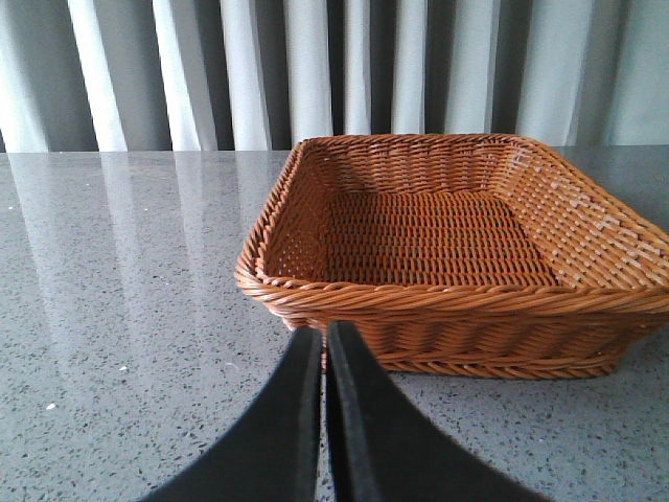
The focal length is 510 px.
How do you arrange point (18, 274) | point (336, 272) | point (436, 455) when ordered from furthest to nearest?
point (18, 274) → point (336, 272) → point (436, 455)

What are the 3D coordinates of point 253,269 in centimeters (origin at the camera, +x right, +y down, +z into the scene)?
(-4.4, 2.2, 27.5)

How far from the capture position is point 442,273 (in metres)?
0.381

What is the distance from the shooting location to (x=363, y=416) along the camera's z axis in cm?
7.3

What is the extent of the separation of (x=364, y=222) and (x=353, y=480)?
40.7 cm

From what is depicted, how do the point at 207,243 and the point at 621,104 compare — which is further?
the point at 621,104

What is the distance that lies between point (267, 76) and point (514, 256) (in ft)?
1.605

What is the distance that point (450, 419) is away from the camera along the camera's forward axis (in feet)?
0.865

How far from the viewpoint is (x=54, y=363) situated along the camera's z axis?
31.4 cm

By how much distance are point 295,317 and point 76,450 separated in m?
0.123

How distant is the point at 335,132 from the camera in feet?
2.585

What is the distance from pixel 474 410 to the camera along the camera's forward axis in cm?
26.8

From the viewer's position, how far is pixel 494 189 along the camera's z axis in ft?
1.730

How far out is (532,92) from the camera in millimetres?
741

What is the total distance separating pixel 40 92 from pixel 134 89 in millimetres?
140

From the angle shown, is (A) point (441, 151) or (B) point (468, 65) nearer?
(A) point (441, 151)

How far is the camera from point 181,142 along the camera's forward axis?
30.88 inches

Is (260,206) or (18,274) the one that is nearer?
(18,274)

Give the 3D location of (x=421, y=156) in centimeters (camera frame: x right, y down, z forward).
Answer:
(9.1, -7.5, 53.7)

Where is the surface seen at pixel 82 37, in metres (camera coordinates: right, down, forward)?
(-0.354, -0.267, 0.724)

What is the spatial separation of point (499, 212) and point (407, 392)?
0.257 metres

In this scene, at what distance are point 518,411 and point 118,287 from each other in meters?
0.298

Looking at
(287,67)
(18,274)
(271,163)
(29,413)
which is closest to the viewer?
(29,413)
